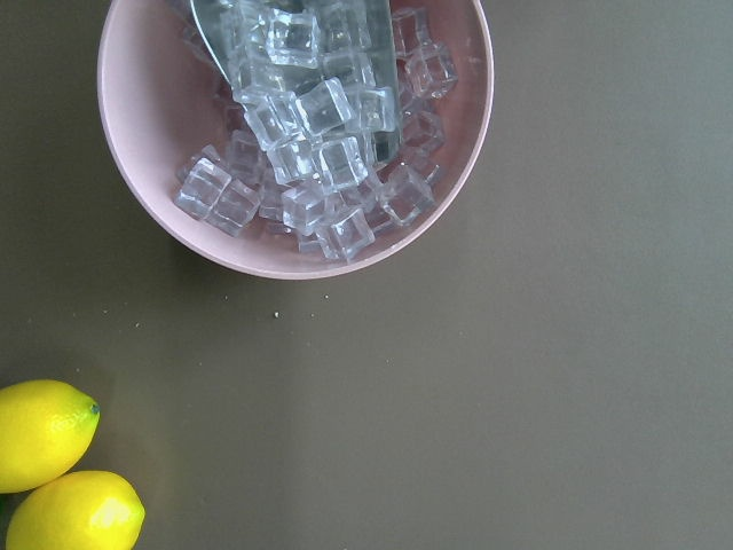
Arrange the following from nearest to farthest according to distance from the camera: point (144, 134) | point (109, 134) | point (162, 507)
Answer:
point (109, 134)
point (144, 134)
point (162, 507)

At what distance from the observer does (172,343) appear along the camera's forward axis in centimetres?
37.0

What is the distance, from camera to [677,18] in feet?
1.15

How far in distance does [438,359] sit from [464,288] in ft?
0.17

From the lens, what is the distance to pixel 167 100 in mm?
310

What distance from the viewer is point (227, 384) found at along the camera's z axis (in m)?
0.37

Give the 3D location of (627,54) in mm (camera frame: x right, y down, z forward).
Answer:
(172, -146, 351)

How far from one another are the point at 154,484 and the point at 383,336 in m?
0.19

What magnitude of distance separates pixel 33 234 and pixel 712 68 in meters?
0.48

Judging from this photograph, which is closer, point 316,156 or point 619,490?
point 316,156

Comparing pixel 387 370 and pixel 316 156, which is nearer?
pixel 316 156

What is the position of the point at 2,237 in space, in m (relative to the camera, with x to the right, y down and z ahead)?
(-0.255, -0.025, 0.369)

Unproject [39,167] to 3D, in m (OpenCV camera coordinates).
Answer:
(-0.228, -0.073, 0.366)

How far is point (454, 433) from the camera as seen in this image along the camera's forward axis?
0.37 metres

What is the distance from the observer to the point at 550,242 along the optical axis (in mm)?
359

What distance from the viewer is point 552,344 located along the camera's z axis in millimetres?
364

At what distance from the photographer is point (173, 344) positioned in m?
0.37

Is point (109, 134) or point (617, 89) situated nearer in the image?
point (109, 134)

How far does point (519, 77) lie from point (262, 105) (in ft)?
0.59

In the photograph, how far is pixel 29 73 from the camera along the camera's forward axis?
363 millimetres

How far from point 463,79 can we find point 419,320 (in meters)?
0.16

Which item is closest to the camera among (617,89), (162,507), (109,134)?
(109,134)

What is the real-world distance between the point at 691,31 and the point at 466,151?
206 mm
